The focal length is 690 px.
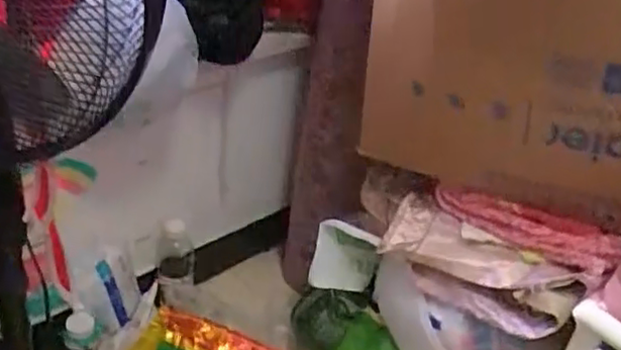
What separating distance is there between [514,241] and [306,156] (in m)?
0.512

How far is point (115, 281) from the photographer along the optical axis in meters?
1.313

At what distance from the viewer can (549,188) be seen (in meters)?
0.979

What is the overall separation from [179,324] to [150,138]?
35.4cm

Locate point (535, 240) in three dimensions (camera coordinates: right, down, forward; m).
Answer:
(0.324, 0.094, 1.025)

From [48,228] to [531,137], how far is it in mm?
624

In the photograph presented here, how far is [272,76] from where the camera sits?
1240 mm

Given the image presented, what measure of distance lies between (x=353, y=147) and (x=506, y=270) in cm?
39.4

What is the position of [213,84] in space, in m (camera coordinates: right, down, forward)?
(-0.173, -0.161, 1.212)

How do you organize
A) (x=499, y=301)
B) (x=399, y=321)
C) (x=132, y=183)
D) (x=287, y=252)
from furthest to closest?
1. (x=287, y=252)
2. (x=132, y=183)
3. (x=399, y=321)
4. (x=499, y=301)

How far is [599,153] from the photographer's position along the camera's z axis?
89.5 cm

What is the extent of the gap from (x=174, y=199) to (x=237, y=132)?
214mm

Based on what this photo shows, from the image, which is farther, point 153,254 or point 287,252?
point 287,252

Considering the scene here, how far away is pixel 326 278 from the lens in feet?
4.209

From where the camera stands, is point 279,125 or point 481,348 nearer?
point 481,348

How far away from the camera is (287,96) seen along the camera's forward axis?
131.2cm

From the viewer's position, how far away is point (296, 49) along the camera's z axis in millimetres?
1283

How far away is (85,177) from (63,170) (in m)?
0.080

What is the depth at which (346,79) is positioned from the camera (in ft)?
4.077

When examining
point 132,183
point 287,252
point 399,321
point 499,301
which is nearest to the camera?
point 499,301

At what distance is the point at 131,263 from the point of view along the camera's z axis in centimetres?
138.8

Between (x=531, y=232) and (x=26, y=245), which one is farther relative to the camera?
(x=531, y=232)

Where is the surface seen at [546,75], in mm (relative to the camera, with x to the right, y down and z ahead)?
(288, -122, 861)
